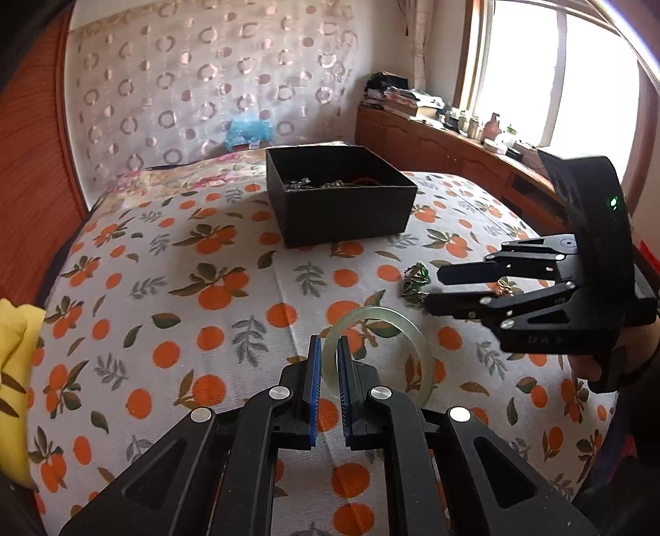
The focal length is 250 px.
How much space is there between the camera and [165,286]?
17.9cm

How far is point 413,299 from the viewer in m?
0.195

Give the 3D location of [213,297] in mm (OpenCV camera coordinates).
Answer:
(-87, 12, 177)

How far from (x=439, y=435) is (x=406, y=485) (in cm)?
2.8

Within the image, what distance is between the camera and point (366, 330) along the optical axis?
171 mm

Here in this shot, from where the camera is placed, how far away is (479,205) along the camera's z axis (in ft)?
1.152

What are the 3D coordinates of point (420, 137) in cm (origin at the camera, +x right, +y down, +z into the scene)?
(61.4, -95.9, 143.4)

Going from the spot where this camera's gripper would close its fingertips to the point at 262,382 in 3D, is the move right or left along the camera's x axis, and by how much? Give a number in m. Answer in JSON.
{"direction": "left", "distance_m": 0.039}

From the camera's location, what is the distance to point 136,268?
0.189m

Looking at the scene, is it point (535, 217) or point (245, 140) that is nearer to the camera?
point (535, 217)

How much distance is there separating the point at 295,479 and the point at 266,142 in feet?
6.646

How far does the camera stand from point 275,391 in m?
0.078

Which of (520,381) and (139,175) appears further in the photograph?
(139,175)

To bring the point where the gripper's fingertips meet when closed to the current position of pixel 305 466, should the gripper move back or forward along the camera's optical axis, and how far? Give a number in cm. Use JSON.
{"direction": "back", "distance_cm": 2.5}

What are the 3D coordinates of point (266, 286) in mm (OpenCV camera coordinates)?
(-48, 5, 190)

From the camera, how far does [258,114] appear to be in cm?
163.7

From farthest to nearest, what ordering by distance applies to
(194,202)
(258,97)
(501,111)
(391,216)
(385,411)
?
(258,97) → (501,111) → (194,202) → (391,216) → (385,411)

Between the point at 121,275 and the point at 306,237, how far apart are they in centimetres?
18.4

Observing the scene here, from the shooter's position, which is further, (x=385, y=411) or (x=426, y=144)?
(x=426, y=144)

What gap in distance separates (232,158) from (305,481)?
138.1cm

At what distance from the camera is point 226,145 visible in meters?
1.625

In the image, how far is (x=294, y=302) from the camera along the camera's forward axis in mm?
183

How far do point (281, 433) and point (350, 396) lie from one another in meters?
0.027

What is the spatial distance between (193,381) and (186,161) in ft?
6.787

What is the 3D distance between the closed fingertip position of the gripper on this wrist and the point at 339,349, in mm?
22

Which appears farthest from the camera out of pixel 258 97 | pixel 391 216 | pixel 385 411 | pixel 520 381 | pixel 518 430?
pixel 258 97

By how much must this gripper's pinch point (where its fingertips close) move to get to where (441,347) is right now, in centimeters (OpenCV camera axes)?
(8.0, 1.3, 3.4)
